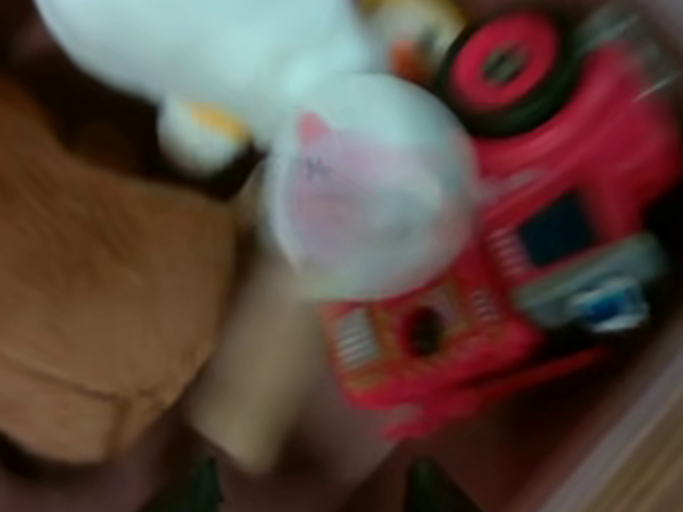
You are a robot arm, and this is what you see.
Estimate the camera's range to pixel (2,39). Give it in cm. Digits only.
19.0
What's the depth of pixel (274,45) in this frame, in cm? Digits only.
16.0
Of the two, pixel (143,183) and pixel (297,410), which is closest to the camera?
pixel (143,183)
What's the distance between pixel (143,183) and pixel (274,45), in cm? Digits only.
4.9
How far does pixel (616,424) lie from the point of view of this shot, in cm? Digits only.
13.0
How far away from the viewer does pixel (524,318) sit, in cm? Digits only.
13.8
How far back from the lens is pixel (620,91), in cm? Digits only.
13.7
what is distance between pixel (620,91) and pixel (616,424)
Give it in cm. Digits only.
7.1
